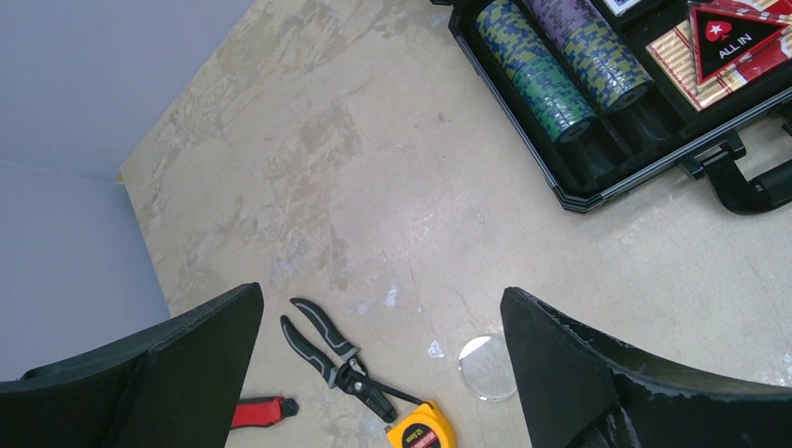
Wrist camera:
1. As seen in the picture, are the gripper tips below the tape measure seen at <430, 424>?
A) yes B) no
B
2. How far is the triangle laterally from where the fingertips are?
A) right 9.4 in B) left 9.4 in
A
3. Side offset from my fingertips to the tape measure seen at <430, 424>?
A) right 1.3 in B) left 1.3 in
A
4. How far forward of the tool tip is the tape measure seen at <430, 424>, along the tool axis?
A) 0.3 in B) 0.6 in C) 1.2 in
C
